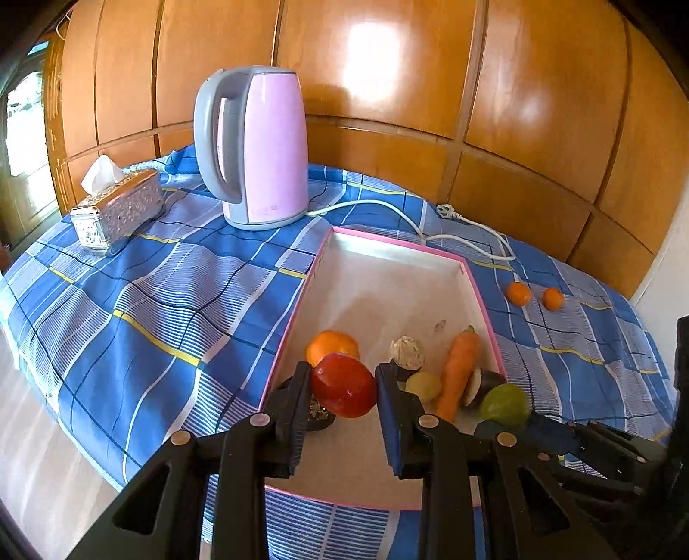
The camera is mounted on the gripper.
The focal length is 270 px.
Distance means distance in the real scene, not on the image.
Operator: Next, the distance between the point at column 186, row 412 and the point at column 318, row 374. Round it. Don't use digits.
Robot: five inches
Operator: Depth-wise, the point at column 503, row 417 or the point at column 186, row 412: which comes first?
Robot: the point at column 503, row 417
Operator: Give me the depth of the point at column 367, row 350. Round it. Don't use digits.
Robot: nine inches
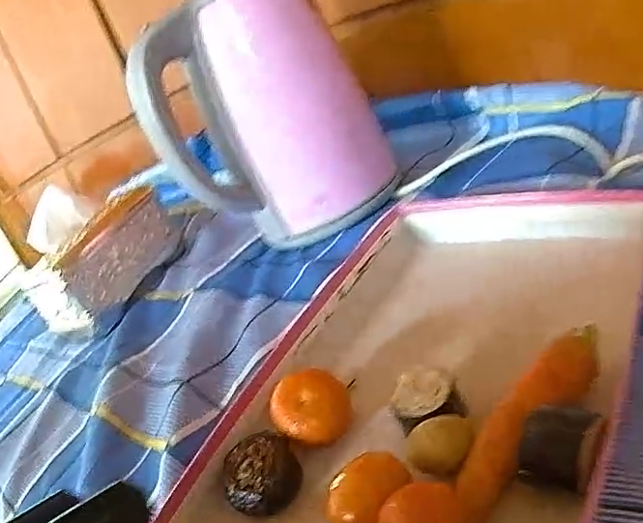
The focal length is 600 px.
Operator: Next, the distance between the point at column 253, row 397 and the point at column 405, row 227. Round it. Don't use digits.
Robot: seven inches
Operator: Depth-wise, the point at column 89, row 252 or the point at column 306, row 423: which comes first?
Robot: the point at column 306, row 423
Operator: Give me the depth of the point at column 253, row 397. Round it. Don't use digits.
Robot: twelve inches
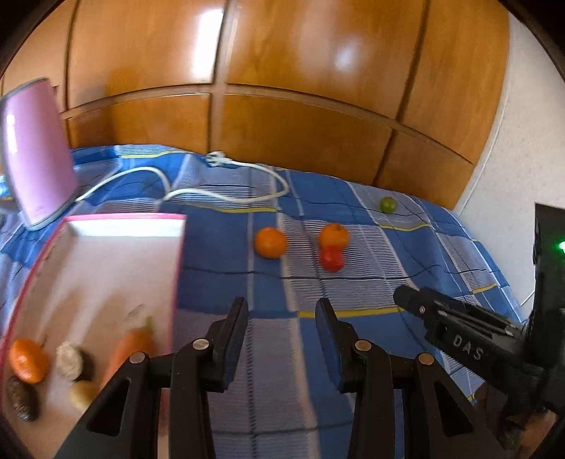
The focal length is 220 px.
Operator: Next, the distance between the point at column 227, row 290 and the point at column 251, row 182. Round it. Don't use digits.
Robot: eight inches
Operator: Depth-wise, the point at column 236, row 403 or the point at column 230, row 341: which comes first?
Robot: the point at column 230, row 341
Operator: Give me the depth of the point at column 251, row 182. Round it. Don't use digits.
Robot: thirteen inches
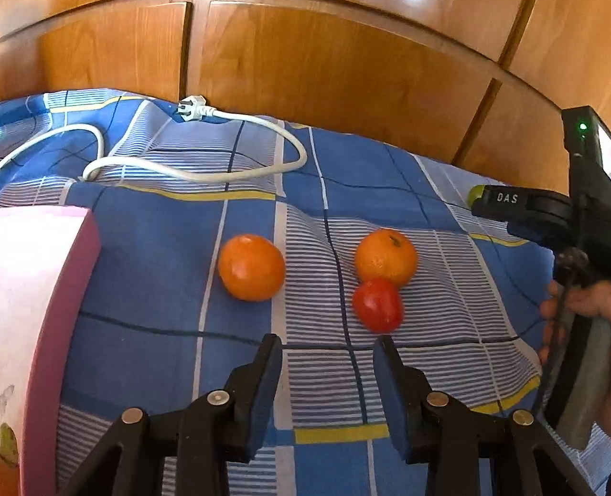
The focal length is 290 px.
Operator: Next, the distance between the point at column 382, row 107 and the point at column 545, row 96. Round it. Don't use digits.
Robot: eleven inches
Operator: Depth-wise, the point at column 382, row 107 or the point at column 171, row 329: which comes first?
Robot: the point at column 171, row 329
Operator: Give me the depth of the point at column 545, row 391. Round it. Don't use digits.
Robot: five inches
